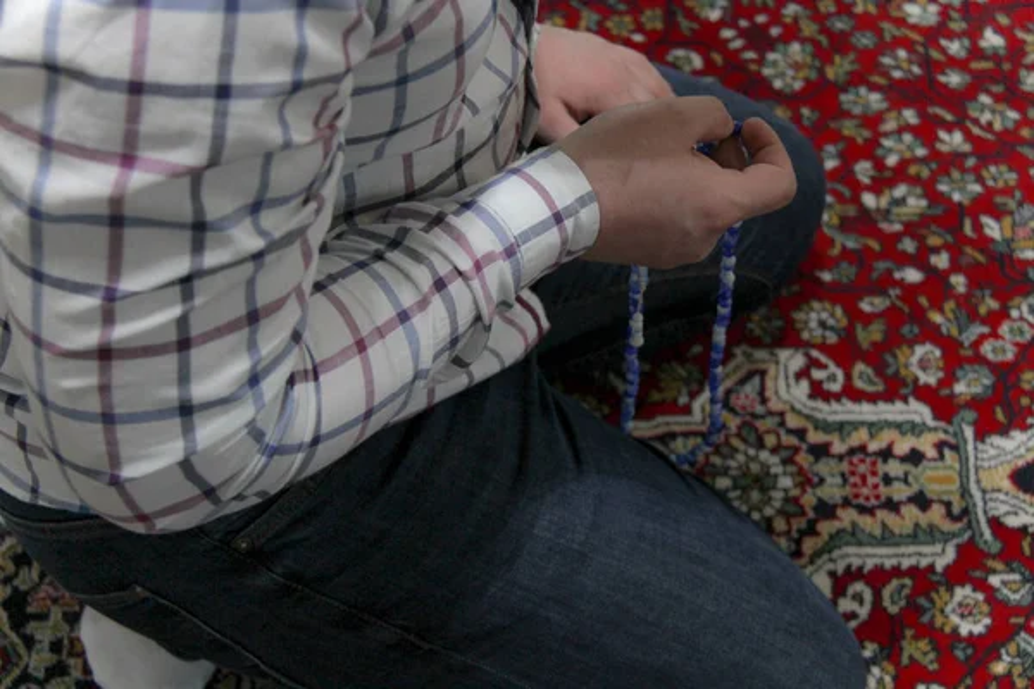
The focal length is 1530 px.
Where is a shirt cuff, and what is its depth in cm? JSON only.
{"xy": [550, 212], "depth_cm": 100.1}
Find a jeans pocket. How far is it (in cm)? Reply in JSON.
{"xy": [264, 517], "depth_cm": 104.2}
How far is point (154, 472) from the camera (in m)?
0.863
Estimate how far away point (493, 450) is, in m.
1.140
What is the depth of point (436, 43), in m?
0.902
